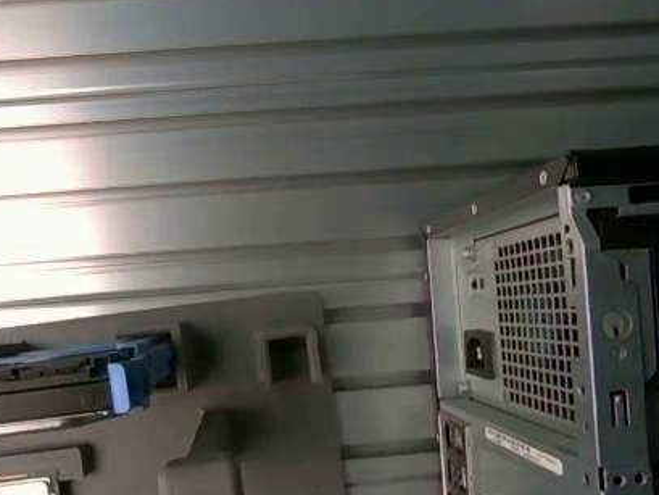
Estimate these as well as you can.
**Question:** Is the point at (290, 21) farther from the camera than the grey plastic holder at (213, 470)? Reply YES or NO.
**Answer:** YES

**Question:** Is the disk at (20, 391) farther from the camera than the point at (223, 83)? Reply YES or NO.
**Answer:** NO

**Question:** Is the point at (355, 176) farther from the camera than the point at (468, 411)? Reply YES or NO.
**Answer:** YES

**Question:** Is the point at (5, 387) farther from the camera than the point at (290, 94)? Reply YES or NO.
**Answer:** NO

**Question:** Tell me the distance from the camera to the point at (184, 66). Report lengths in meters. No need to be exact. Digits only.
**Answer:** 0.38

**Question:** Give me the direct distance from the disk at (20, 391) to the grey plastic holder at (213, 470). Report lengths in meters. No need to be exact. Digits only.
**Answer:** 0.07

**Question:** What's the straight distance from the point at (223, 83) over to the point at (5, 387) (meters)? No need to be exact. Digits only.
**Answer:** 0.23

